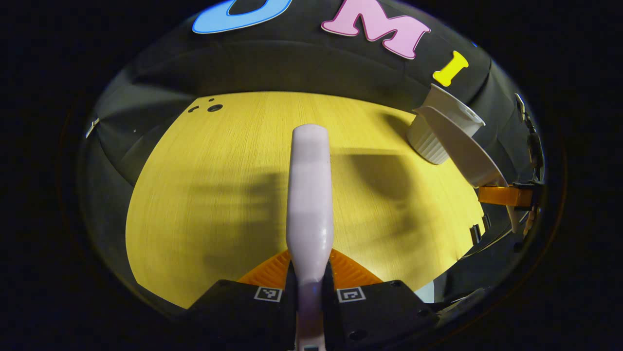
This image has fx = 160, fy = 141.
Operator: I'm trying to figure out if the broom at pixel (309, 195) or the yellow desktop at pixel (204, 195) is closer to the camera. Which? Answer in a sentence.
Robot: The closer one is the broom.
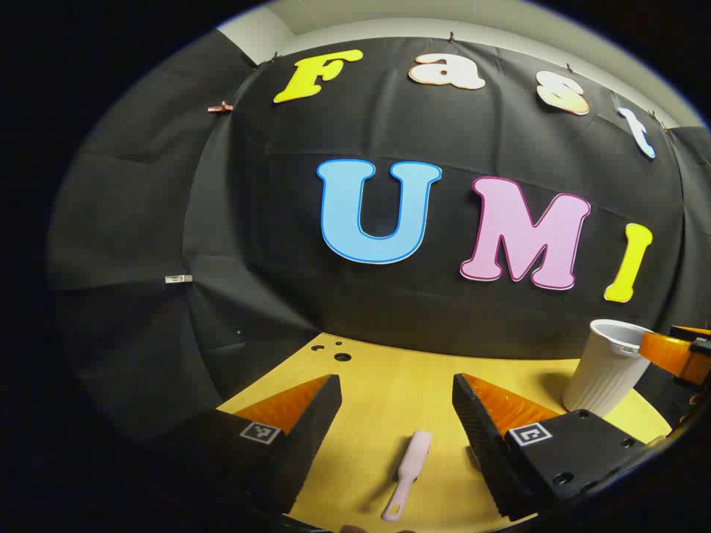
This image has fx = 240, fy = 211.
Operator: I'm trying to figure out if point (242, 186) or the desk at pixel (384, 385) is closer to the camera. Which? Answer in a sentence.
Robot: The closer one is the desk at pixel (384, 385).
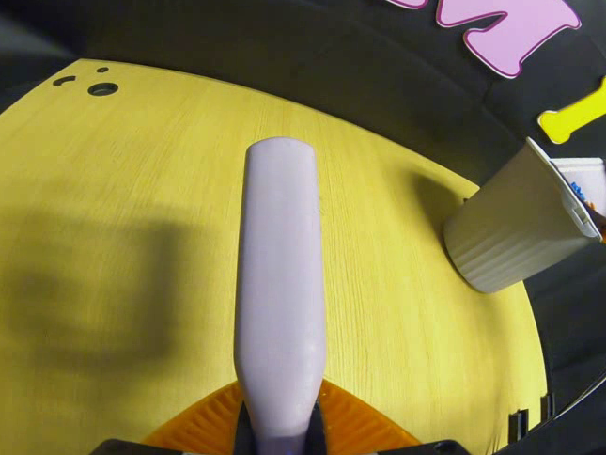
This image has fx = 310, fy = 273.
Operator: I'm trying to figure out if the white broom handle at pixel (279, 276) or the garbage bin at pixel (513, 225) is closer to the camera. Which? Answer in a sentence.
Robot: The closer one is the white broom handle.
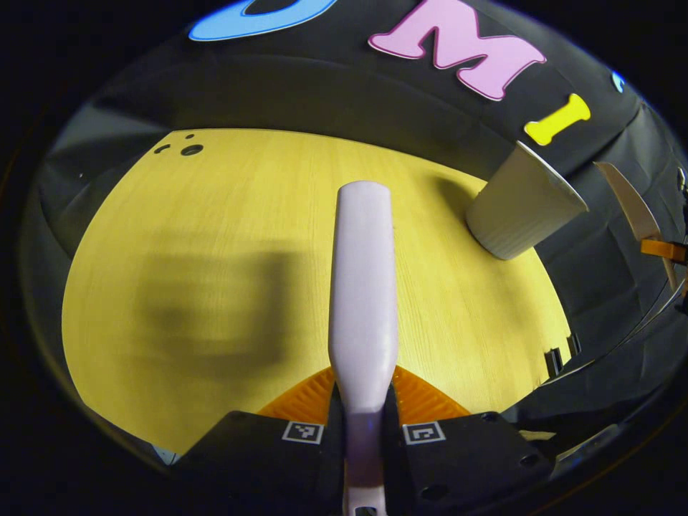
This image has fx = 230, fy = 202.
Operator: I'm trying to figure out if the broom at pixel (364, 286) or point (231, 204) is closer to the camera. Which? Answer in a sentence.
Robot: The closer one is the broom at pixel (364, 286).
